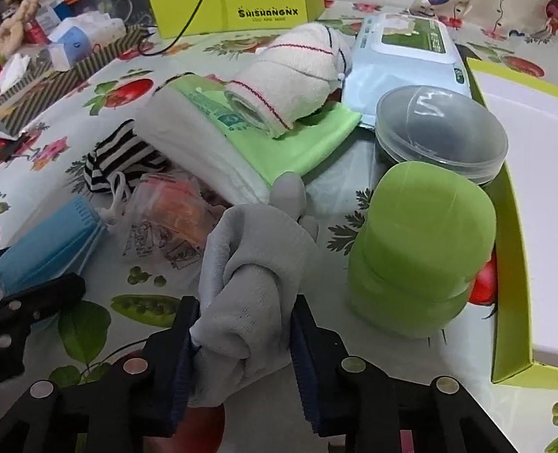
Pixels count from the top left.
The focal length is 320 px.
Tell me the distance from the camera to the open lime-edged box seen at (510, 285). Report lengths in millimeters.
122 millimetres.
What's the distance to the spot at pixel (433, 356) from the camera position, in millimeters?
125 millimetres.
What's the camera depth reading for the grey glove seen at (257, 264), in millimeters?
109 millimetres.
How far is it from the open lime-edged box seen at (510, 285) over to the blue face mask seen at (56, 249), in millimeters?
242 millimetres.
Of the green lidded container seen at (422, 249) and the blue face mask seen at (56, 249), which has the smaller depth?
The green lidded container.
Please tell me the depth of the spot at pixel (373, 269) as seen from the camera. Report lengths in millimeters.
111 millimetres.
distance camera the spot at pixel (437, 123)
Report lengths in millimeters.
135 millimetres.
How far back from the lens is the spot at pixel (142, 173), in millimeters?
201 millimetres.
